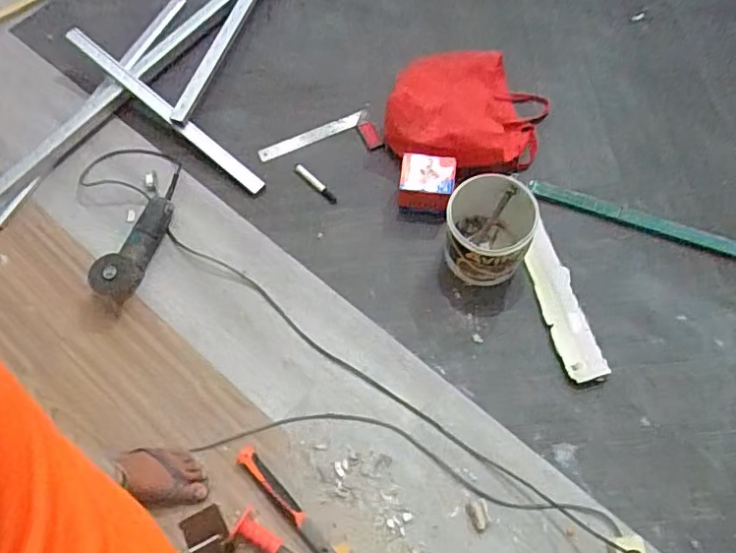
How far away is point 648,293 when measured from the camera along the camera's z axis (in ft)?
4.099

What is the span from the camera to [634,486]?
1.110m

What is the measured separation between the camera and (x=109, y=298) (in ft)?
4.174

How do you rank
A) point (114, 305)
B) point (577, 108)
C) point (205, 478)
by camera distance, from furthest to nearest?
point (577, 108)
point (114, 305)
point (205, 478)

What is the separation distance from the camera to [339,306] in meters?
1.291

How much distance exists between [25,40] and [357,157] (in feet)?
3.262

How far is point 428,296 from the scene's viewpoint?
4.192 ft

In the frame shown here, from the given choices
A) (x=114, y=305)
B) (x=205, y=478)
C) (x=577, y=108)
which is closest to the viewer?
(x=205, y=478)

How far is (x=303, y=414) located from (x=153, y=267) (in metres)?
0.476

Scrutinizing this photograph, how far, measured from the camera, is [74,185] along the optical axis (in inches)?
55.19

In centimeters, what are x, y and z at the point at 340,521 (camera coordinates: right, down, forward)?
(-5.3, 47.0, 110.7)

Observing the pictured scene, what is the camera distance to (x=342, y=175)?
1382 mm

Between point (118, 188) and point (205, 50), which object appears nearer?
point (118, 188)

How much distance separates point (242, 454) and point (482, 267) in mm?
613

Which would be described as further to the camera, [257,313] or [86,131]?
[86,131]

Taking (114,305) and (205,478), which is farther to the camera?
(114,305)

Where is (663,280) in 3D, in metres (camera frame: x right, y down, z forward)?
(0.644, 0.010, 1.258)

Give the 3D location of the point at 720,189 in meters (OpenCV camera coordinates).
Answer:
(0.786, -0.194, 1.288)

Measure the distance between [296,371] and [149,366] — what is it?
318mm

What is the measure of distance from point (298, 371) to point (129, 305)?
40.5cm

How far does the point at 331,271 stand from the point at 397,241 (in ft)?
0.545

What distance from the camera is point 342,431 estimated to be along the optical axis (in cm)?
117.7

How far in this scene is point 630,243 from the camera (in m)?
1.298
